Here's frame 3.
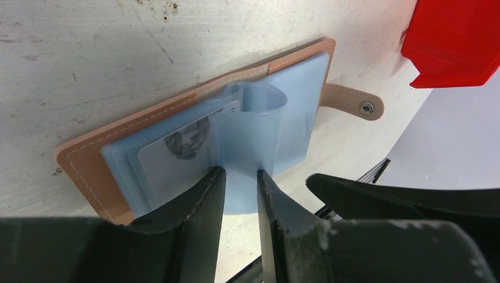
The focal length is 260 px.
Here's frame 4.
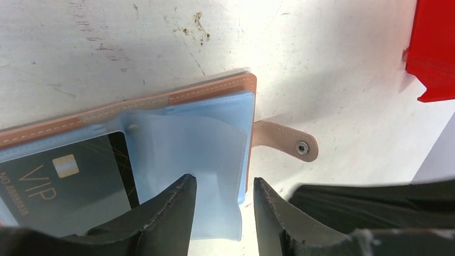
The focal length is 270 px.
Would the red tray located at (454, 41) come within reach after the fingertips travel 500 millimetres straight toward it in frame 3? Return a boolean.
True
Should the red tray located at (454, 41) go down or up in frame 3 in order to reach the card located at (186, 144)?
Down
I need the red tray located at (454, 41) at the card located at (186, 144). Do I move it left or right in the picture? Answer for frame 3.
Left
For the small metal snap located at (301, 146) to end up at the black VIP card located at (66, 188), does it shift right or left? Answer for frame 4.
Left
